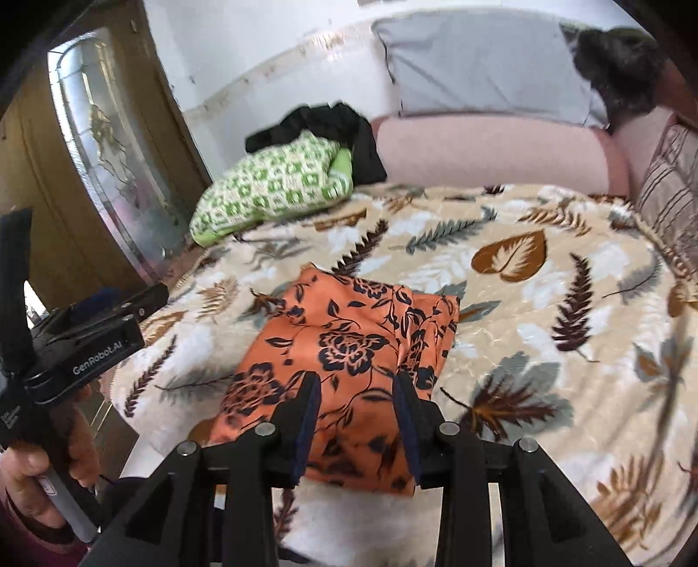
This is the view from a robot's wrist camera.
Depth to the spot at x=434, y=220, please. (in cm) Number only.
50.0
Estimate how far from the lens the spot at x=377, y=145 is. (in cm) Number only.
61.8
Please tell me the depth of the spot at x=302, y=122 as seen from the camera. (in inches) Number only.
25.6
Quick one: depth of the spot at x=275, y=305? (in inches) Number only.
17.4
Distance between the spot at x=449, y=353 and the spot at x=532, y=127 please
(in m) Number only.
0.624
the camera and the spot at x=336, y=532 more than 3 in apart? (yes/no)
yes
